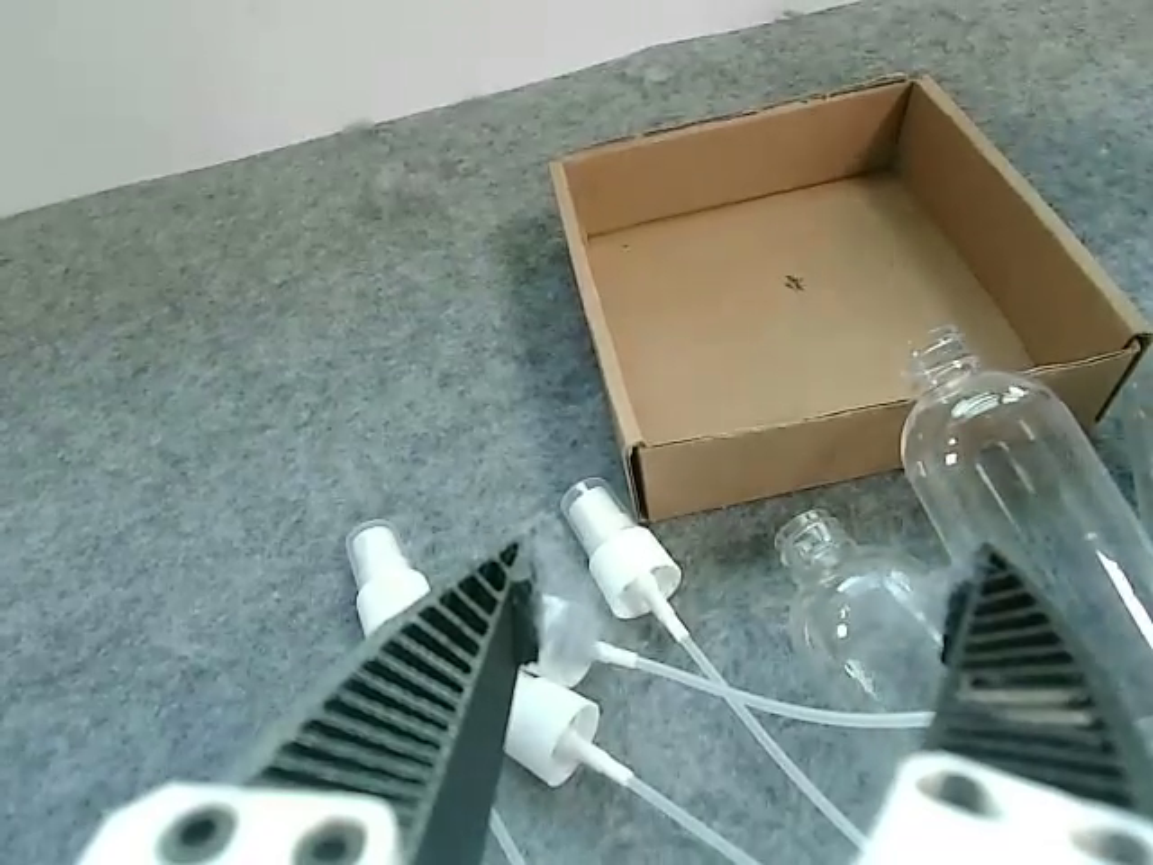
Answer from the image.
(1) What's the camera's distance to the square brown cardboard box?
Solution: roughly 32.3 centimetres
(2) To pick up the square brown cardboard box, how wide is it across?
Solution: roughly 15.0 centimetres
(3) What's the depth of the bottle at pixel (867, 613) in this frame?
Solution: roughly 23.0 centimetres
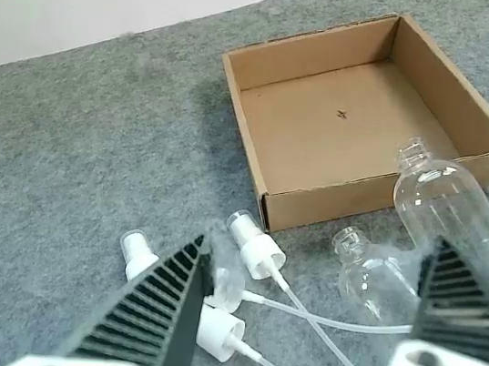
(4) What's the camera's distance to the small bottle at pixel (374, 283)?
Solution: roughly 23.4 centimetres
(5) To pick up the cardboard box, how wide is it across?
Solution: roughly 15.0 centimetres
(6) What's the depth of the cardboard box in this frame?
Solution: roughly 33.2 centimetres
